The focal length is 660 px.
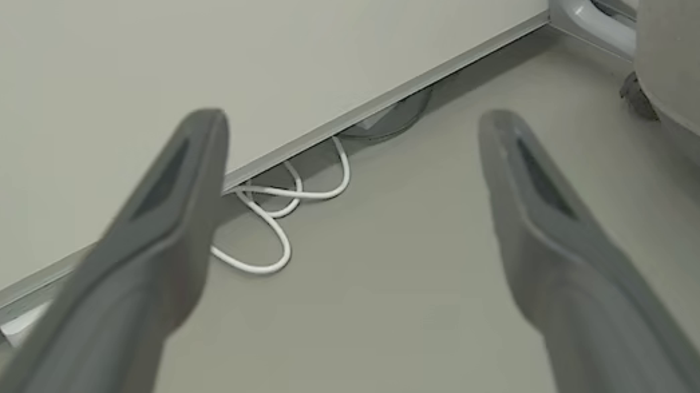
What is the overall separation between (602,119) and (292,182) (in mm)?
390

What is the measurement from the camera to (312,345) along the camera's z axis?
66.9cm

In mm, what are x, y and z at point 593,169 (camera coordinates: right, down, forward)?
(274, -31, 729)

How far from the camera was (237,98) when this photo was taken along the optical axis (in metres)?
0.69

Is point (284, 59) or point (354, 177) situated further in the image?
point (354, 177)

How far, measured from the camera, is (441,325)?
0.65 metres

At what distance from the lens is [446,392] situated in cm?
60.4

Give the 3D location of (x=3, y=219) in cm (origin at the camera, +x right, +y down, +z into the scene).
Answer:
(-34.1, 2.1, 66.5)

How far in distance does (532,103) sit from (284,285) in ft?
1.26

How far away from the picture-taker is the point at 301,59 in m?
0.70

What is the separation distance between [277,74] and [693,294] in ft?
1.51

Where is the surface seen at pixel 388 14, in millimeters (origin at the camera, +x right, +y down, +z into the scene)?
(45, -207, 719)

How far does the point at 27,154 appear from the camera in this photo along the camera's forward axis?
0.64 m

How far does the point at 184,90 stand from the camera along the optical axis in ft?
2.18

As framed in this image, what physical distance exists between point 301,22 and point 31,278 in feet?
1.29

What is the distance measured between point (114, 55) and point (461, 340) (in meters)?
0.42

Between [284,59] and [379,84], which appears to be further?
[379,84]

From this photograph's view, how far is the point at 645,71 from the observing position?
0.60 metres

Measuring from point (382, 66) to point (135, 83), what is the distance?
279 mm

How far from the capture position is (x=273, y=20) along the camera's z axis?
2.166 feet
